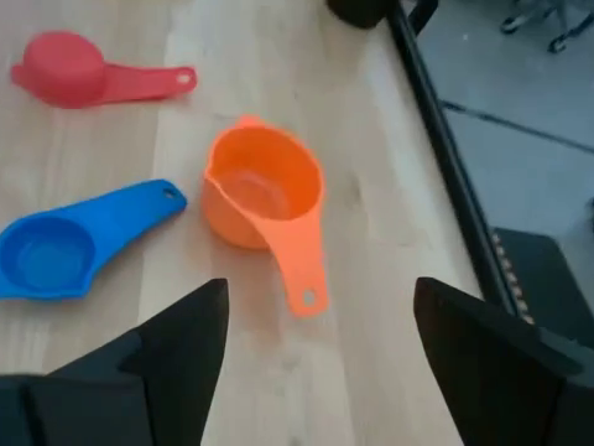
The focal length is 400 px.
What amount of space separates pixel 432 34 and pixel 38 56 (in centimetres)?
287.3

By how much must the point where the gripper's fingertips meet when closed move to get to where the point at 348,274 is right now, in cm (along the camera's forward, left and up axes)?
(22.0, -3.5, -2.2)

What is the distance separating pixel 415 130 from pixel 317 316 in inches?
10.98

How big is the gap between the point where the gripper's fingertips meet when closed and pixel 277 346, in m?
0.178

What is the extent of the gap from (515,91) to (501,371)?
3.180 meters

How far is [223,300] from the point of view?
97mm

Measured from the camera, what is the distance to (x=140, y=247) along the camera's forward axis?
0.882 ft

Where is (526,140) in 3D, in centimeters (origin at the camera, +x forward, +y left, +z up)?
(250.9, -140.5, 50.4)

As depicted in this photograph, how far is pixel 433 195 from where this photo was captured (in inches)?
16.83

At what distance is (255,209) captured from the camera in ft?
1.034

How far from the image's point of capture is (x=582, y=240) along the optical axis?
2229 millimetres

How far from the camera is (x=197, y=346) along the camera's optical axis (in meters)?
0.078

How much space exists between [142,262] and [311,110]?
238 millimetres

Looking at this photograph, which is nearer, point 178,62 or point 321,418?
point 321,418

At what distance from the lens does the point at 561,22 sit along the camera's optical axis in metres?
3.671

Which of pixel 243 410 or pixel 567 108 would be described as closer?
pixel 243 410

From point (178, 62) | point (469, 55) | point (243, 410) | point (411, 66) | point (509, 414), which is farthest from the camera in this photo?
point (469, 55)

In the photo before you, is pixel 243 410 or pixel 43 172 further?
pixel 43 172

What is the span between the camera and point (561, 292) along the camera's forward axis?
6.440 feet

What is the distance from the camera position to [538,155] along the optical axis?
2.487 m

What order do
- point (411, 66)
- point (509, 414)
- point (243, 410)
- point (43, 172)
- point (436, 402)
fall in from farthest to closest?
point (411, 66), point (436, 402), point (43, 172), point (243, 410), point (509, 414)

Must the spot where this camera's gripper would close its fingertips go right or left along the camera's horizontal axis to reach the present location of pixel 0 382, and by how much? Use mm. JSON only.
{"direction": "left", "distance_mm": 33}

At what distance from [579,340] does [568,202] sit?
2.882 ft

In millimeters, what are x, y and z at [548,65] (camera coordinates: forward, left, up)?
(3242, -1989, 1248)

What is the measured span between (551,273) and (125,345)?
233.7cm

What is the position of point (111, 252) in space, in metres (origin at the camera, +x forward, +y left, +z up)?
(0.238, 0.112, -0.018)

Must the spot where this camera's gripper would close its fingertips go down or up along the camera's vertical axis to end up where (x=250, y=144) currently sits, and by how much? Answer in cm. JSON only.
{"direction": "up", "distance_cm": 7.8}
